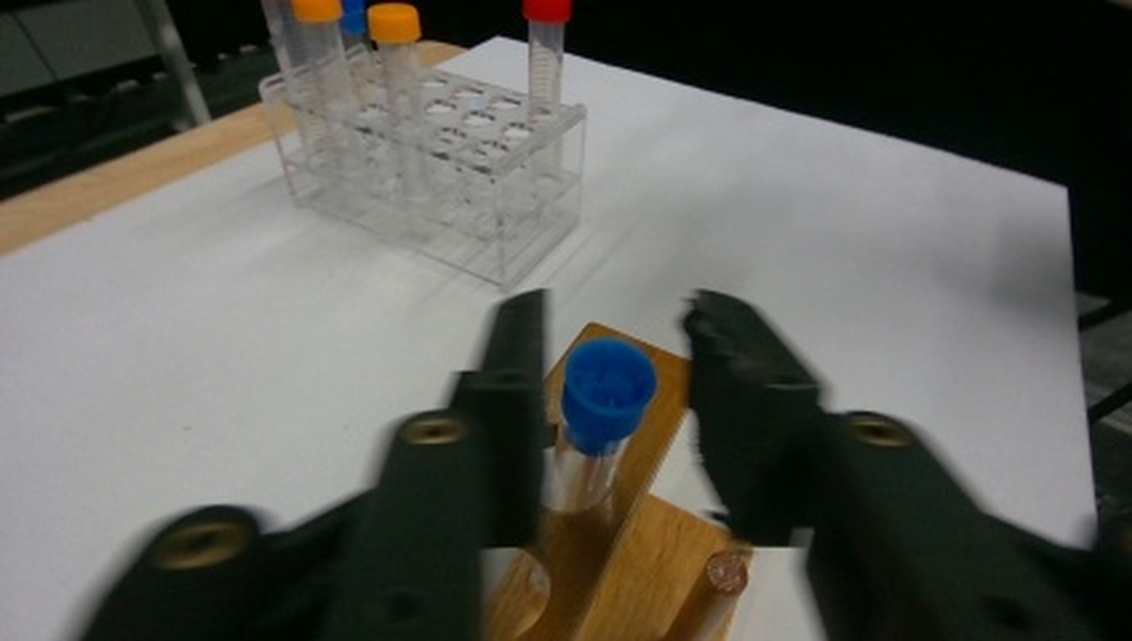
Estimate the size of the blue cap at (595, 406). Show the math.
Physical size ≈ 1.9 cm
Edge pixels: (574, 448), (627, 343)
Size in the image = √((627 − 574)² + (448 − 343)²) = 118 px
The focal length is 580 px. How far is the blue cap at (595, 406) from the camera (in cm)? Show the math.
Depth = focal length × physical size / size in the image = 580 × 1.9 / 118 = 9.3 cm
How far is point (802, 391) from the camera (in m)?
0.070
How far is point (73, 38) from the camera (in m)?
1.319
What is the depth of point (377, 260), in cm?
31.6
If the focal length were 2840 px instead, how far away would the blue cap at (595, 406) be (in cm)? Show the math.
Depth = focal length × physical size / size in the image = 2840 × 1.9 / 118 = 45.7 cm
